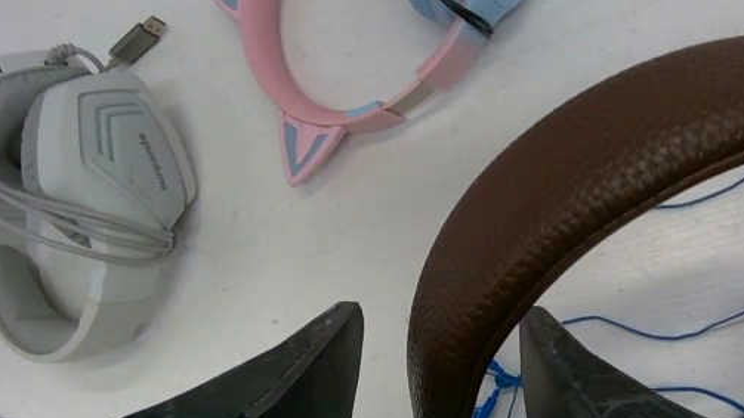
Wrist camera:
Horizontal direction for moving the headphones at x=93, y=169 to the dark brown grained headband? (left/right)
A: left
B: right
B
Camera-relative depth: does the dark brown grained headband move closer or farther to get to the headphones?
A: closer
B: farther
B
